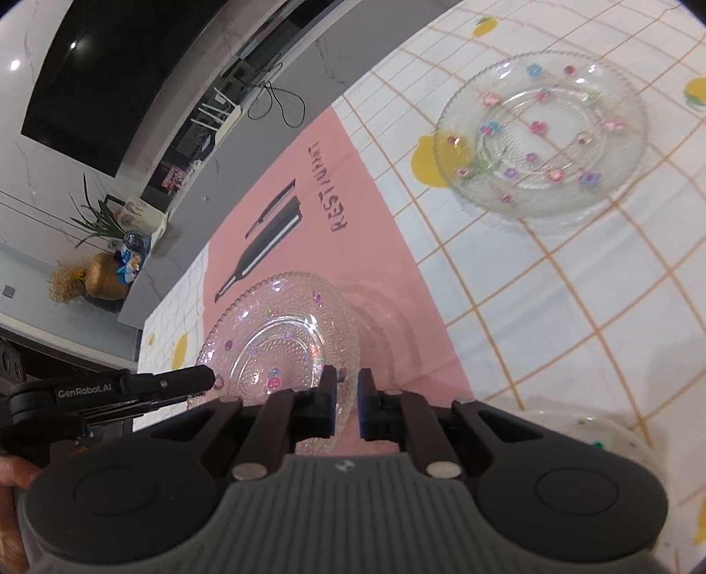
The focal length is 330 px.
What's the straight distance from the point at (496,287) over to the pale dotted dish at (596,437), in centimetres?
distance from the point at (496,287) to the pale dotted dish at (596,437) is roughly 9.0 cm
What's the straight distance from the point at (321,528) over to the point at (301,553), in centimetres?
distance from the point at (321,528) to the point at (301,553) is roughly 0.6 cm
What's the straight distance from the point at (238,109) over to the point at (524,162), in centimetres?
distance from the point at (238,109) to the point at (524,162) is roughly 136.6 cm
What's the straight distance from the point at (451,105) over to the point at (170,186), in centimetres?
distance from the point at (451,105) to the point at (170,186) is roughly 175.0 cm
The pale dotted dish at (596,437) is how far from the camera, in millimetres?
The pale dotted dish at (596,437) is at a depth of 100 mm.
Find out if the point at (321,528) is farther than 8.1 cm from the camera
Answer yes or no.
No.
